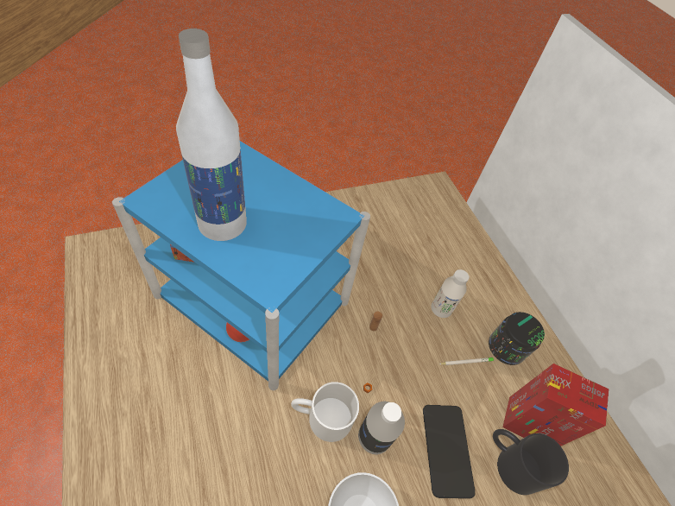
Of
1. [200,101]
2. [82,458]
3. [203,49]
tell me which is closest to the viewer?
[203,49]

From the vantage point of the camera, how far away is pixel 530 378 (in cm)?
91.1

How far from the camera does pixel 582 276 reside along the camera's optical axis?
1.071 meters

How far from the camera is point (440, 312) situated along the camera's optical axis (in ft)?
3.148

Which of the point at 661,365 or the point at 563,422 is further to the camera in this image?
the point at 661,365

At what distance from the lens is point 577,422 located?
2.349ft

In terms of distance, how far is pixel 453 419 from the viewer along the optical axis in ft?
2.735

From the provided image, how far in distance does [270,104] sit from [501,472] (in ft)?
8.305

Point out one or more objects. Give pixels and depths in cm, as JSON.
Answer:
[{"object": "phone", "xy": [448, 452], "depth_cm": 79.6}, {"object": "bottle", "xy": [450, 294], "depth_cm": 90.2}, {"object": "pen", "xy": [468, 361], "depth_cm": 91.0}, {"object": "box", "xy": [558, 406], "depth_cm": 70.6}]

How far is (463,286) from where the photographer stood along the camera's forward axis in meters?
0.890

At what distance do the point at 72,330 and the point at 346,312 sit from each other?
55.5 centimetres

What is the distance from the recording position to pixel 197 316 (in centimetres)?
89.2

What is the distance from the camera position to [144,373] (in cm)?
82.8

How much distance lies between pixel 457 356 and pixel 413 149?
1.967m

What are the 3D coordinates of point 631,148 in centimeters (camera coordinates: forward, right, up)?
(88.7, 59.8, 21.3)

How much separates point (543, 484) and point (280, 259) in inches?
21.91

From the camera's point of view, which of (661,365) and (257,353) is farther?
(661,365)

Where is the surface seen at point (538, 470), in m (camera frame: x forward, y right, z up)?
(0.799, 0.369, -0.399)
